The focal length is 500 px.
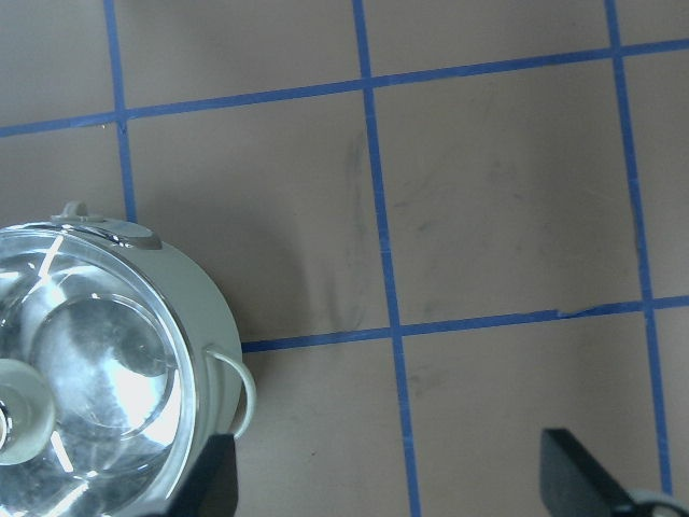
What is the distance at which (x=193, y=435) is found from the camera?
0.353 metres

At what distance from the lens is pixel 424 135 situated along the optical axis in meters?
0.472

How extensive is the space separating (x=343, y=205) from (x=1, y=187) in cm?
34.1

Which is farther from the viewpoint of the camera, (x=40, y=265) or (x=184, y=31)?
(x=184, y=31)

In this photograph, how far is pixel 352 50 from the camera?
1.556ft

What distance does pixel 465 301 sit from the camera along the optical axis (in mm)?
471

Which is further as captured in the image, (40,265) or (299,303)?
(299,303)

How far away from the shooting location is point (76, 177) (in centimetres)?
48.7

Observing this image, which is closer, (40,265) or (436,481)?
(40,265)

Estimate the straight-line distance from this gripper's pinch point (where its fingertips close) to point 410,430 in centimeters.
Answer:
33.6

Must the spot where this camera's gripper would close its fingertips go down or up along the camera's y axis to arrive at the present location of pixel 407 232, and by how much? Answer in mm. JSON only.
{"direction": "up", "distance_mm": 82}

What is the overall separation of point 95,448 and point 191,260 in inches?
7.39

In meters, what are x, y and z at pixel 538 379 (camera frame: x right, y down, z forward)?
(0.177, 0.117, 0.468)

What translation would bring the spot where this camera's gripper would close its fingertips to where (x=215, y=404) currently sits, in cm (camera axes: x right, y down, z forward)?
(-11.5, 5.4, 22.2)

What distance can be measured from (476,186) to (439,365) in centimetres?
17.3

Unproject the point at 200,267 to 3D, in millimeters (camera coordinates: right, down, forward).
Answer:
(-146, 12, 482)

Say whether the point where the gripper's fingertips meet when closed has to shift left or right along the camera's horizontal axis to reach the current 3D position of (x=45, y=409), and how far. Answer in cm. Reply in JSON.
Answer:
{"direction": "left", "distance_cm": 21.2}

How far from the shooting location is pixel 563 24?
0.465 m

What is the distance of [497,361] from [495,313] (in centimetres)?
4.5

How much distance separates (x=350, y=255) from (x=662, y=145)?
30.9 cm

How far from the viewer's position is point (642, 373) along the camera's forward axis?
1.522 ft

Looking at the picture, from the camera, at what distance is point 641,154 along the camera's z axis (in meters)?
0.463

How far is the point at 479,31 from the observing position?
469 millimetres

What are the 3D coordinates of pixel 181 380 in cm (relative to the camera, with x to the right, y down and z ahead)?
(-12.0, 8.9, 35.2)

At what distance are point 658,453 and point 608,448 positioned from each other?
46mm
